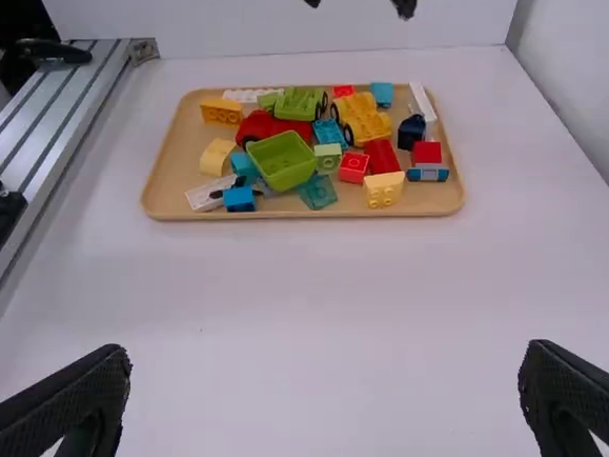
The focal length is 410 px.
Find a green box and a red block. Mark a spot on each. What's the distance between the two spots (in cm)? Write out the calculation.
Green box: at (283, 157), depth: about 50.1 cm
Red block: at (352, 167), depth: about 49.3 cm
Offset in the image plane: about 8.5 cm
Depth offset = 50.1 - 49.3 = 0.8 cm
Distance = sqrt(offset in the image plane^2 + depth offset^2) = sqrt(8.5^2 + 0.8^2) = 8.5 cm
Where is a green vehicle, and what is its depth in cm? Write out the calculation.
Position in the image: (304, 104)
Edge pixels: (259, 104), (327, 104)
Apparent size = 327 - 259 = 68 px
Actual size: about 9.7 cm
Depth = focal length * actual size / apparent size = 410 * 9.7 / 68 = 58.5 cm
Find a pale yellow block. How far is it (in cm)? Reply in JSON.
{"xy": [215, 156], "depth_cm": 50.8}
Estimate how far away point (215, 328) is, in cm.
38.1
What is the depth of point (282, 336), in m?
0.374
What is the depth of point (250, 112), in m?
0.588
